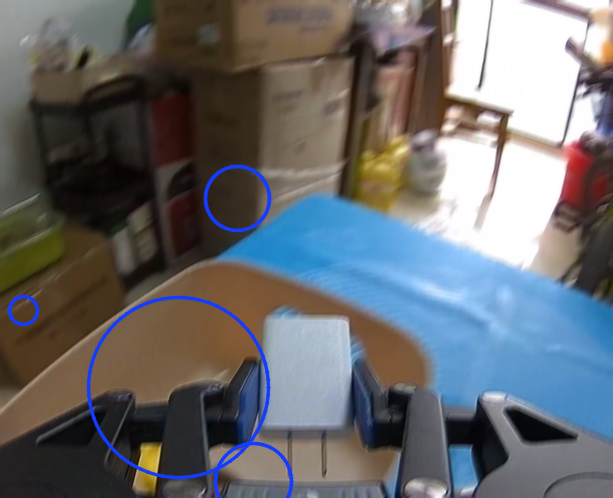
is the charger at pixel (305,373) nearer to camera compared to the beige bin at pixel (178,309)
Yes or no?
Yes
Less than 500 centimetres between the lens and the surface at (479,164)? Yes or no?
Yes
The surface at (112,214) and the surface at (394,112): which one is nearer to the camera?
The surface at (112,214)
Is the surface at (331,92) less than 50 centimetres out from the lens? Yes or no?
No
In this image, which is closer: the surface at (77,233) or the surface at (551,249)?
The surface at (77,233)
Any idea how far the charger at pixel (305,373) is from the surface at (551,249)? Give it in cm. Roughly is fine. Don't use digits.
One hundred seventy-seven centimetres
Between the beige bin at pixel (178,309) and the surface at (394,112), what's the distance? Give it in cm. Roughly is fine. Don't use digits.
One hundred sixty-three centimetres
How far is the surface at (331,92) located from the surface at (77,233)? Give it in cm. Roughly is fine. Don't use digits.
Eighty-one centimetres
